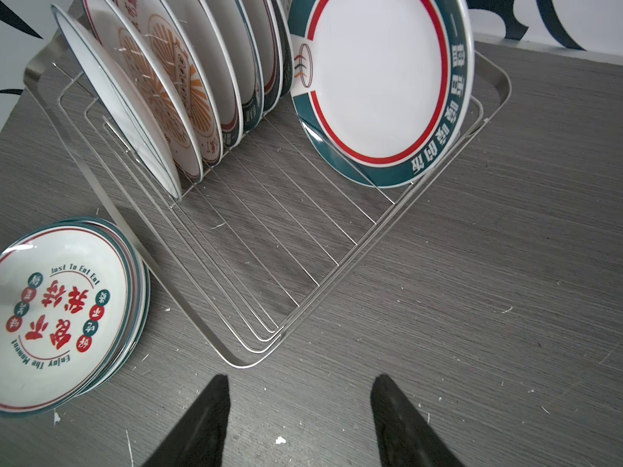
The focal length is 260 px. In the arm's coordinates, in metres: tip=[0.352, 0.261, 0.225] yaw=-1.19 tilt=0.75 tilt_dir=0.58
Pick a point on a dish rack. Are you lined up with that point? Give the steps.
Dish rack: pixel (255, 253)
Going straight down, the gripper lands at: (335, 336)
Offset right in the image ≈ -0.095 m
Offset up in the image ≈ 0.093 m
Image right, in the arm's axes = (cos(yaw), sin(yaw)) = (cos(-1.19), sin(-1.19)) = (0.372, -0.928)
Image up, in the arm's axes = (-sin(yaw), cos(yaw)) = (0.928, 0.372)
Move = offset right · image right + offset up · image up = -0.095 · (0.372, -0.928) + 0.093 · (0.928, 0.372) = (0.051, 0.123) m
New position = tip + move = (0.352, 0.261) + (0.051, 0.123) = (0.403, 0.384) m
Distance to move = √(0.051² + 0.123²) = 0.133 m
Lined up (within 0.02 m)? 0.133 ≥ 0.02, so no
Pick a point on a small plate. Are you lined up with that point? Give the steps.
Small plate: pixel (239, 40)
Going straight down, the gripper lands at: (335, 336)
Offset right in the image ≈ -0.064 m
Offset up in the image ≈ 0.239 m
Image right, in the arm's axes = (cos(yaw), sin(yaw)) = (cos(-1.19), sin(-1.19)) = (0.372, -0.928)
Image up, in the arm's axes = (-sin(yaw), cos(yaw)) = (0.928, 0.372)
Move = offset right · image right + offset up · image up = -0.064 · (0.372, -0.928) + 0.239 · (0.928, 0.372) = (0.198, 0.148) m
New position = tip + move = (0.352, 0.261) + (0.198, 0.148) = (0.550, 0.409) m
Distance to move = √(0.198² + 0.148²) = 0.247 m
Lined up (within 0.02 m)? 0.247 ≥ 0.02, so no
